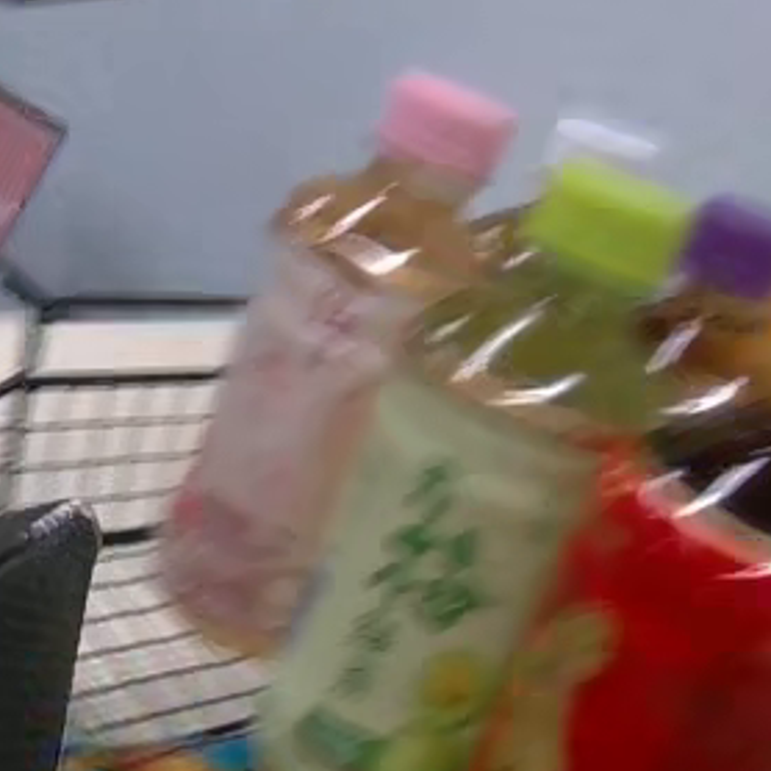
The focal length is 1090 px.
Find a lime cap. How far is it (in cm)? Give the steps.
Position in the image: (611, 223)
Endpoints: (545, 195), (673, 255)
Size in the image = sqrt((673 - 545)^2 + (255 - 195)^2) = 141 px
Actual size: about 2.7 cm
Depth = focal length * actual size / size in the image = 1090 * 2.7 / 141 = 20.9 cm
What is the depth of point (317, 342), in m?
0.27
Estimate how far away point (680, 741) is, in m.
0.17
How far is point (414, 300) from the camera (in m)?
0.26
